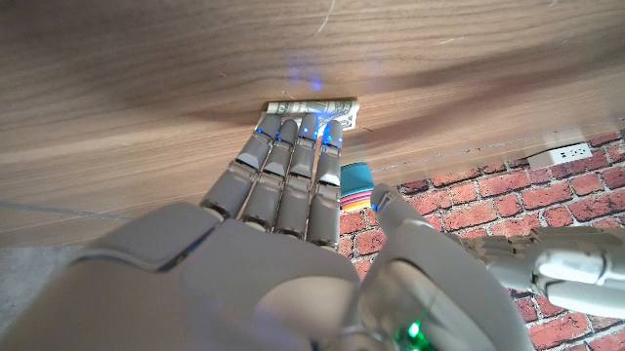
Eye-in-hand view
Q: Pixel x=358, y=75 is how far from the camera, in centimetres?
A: Roughly 14 cm.
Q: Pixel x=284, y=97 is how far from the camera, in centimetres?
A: Roughly 14 cm.
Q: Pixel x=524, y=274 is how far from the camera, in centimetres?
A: Roughly 18 cm.
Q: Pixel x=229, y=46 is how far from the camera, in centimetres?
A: Roughly 10 cm.
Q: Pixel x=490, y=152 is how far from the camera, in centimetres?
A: Roughly 41 cm.
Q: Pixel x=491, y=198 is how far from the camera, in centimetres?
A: Roughly 72 cm.
